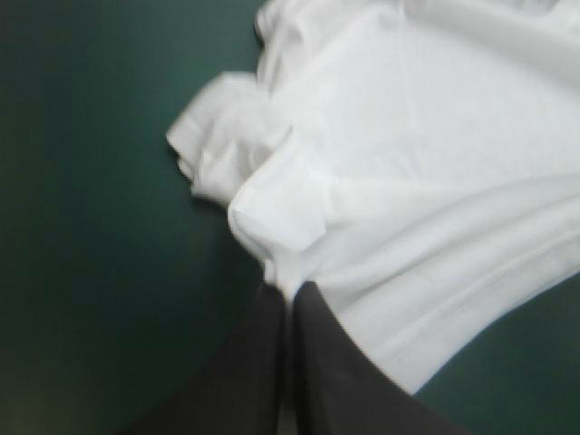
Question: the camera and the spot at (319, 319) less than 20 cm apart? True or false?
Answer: true

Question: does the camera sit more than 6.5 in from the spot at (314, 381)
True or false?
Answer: false

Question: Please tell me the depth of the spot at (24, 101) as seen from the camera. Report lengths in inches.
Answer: About 11.5 in.

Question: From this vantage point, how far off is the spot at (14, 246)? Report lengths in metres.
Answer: Roughly 0.271 m from the viewpoint.

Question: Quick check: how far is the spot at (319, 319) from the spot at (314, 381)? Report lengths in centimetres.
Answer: Around 2.2 cm, point to point.

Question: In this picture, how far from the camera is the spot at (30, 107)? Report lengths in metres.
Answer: Depth: 0.293 m.

